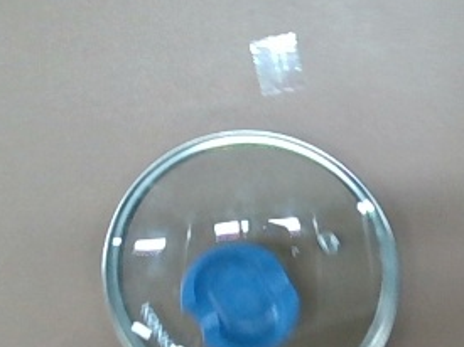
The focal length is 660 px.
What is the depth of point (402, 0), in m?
0.346
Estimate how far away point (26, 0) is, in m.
0.353
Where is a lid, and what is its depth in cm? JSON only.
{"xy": [250, 275], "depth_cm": 33.1}
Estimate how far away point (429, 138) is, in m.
0.360
